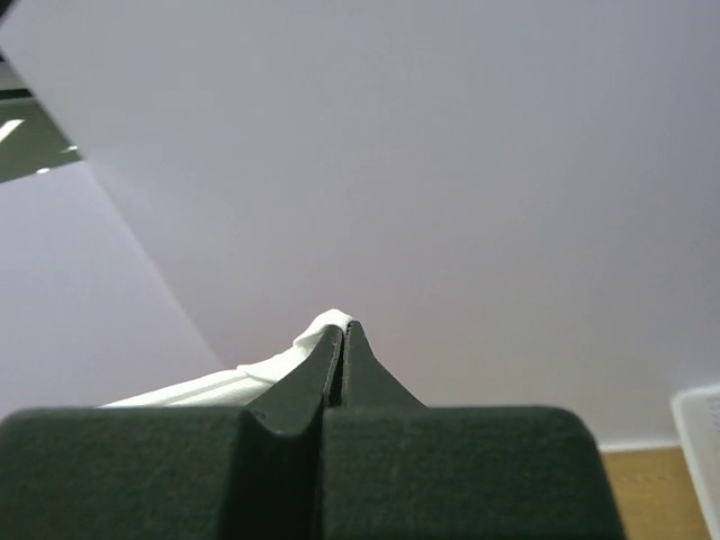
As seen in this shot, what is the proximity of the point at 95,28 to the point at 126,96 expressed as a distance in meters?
0.113

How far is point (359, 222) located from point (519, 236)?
26.8 cm

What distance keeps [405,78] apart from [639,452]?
2.444ft

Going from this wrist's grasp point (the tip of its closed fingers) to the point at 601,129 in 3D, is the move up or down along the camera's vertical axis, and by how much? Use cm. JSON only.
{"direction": "up", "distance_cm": 20.9}

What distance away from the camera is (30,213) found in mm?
856

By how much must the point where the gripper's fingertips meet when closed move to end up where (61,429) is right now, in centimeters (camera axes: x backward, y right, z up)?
(11.6, -1.7, 0.8)

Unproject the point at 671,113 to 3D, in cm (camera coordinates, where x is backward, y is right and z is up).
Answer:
(-54.7, 38.6, 20.0)

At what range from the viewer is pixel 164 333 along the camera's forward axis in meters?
1.021

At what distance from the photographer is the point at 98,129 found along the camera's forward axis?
2.872 ft

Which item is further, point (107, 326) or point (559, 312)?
point (107, 326)

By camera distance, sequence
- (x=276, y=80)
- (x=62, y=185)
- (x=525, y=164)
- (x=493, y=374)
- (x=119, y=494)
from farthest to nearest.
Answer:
(x=62, y=185) > (x=493, y=374) > (x=276, y=80) > (x=525, y=164) > (x=119, y=494)

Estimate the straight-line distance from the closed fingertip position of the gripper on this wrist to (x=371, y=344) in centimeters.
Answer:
77.1

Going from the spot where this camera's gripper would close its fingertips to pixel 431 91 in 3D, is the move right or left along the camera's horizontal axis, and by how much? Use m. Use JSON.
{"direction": "right", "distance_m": 0.103}

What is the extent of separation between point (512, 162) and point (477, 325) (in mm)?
304

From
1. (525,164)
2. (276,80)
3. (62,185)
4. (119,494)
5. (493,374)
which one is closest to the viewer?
(119,494)

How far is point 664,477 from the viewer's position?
0.711 meters

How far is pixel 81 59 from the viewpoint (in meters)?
0.798

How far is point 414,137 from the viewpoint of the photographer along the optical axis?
676 mm

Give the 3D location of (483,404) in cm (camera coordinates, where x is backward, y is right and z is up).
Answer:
(-88.8, 24.2, -26.6)

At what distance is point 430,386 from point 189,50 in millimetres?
762

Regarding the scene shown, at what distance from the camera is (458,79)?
60.5 cm

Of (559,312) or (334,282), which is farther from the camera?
(334,282)

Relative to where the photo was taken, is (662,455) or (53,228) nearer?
(662,455)

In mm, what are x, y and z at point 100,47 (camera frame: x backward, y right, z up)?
(-774, -466, 398)

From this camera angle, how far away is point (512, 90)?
1.939ft

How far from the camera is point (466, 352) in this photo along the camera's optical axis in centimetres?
84.1

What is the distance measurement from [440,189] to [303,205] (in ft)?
0.836
